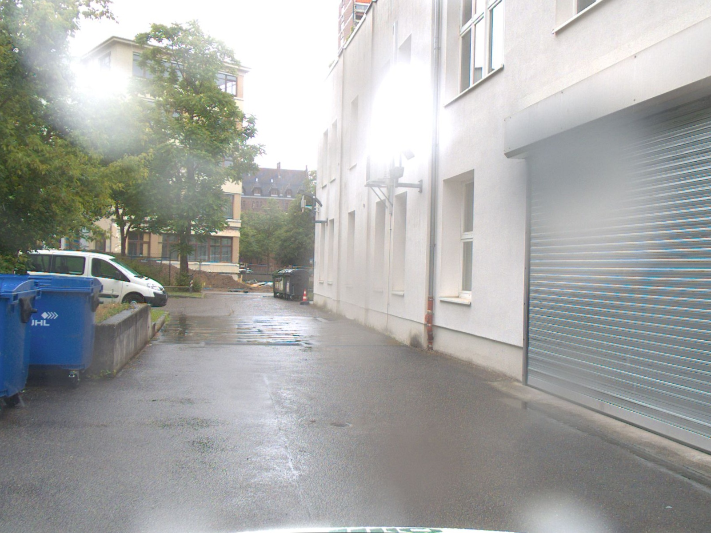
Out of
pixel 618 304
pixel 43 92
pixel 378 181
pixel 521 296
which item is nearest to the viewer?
pixel 618 304

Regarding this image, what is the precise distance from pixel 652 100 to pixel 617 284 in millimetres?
2167

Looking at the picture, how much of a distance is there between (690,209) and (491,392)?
3.77m

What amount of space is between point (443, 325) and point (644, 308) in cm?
668

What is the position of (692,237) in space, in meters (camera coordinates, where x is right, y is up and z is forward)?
(3.28, 0.27, 7.04)

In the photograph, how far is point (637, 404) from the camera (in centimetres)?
789

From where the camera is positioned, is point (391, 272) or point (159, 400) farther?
point (391, 272)

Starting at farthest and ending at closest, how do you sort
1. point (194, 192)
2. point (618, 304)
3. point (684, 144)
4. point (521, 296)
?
point (194, 192), point (521, 296), point (618, 304), point (684, 144)

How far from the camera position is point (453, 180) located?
562 inches

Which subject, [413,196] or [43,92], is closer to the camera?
[43,92]

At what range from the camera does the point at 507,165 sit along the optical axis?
1140 cm

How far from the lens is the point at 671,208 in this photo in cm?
737

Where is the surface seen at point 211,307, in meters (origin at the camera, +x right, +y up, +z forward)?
(-5.51, -1.50, 27.44)

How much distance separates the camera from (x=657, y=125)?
24.9 feet

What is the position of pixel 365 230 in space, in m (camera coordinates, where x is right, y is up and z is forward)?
(0.28, 0.97, 20.54)

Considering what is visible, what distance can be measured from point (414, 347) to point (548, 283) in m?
5.79

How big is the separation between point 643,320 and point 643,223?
100 centimetres

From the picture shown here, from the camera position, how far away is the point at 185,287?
4082cm

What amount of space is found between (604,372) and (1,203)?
11108 millimetres

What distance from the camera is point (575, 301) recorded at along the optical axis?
30.3 feet

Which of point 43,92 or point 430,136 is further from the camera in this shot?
point 430,136

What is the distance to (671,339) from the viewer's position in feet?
24.2

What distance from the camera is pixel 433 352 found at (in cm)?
1454
